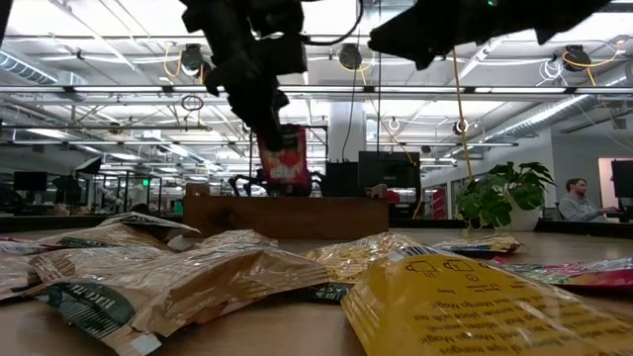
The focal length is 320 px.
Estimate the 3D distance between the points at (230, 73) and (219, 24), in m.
0.115
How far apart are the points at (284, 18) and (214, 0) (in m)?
0.091
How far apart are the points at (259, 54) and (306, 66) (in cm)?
6.3
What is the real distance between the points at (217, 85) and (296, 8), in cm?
17.8
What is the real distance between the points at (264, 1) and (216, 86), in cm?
15.9
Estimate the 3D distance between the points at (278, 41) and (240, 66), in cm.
9.0
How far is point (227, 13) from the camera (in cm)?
41.0
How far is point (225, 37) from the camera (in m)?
0.404
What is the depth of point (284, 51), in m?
0.397
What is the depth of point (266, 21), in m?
0.426
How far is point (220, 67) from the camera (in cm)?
33.7
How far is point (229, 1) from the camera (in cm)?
41.7
